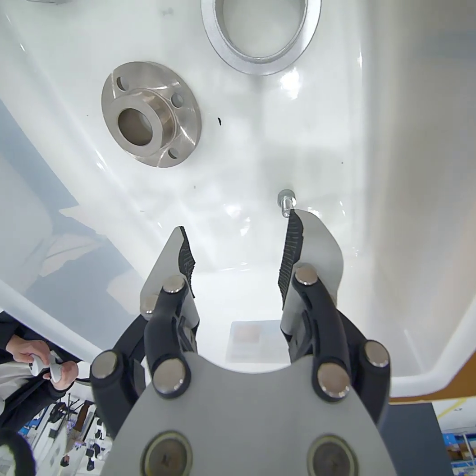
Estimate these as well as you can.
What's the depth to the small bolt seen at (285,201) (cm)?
15.2 centimeters.
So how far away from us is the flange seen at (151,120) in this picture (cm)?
10.5 centimeters.
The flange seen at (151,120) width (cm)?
4.9 centimeters.
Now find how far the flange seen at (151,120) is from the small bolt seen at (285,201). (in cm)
9.2 centimeters.
